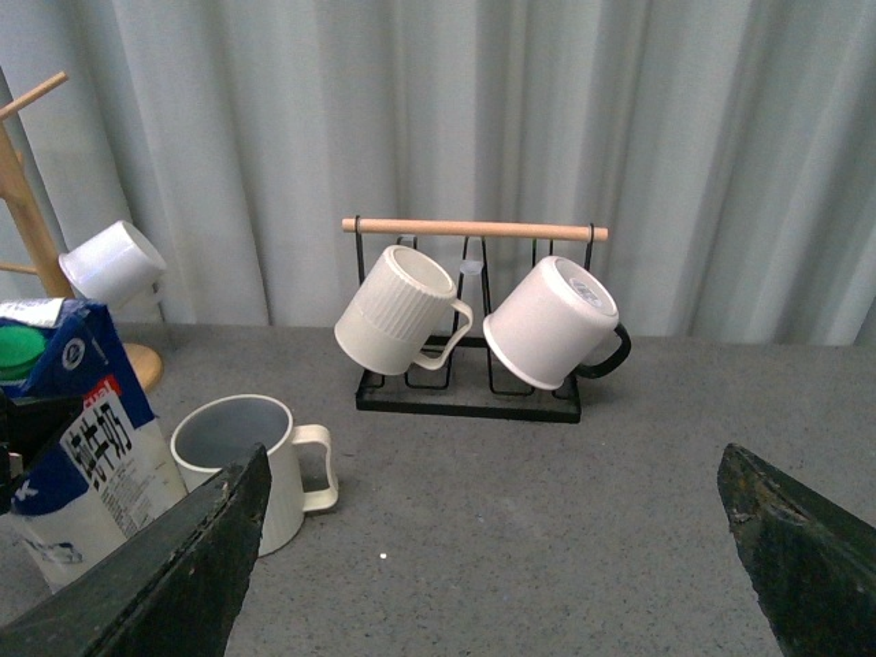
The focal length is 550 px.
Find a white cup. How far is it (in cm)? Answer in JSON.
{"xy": [114, 264], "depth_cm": 52.5}
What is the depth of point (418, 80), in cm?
56.6
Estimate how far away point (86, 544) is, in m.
0.325
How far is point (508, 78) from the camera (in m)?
0.574
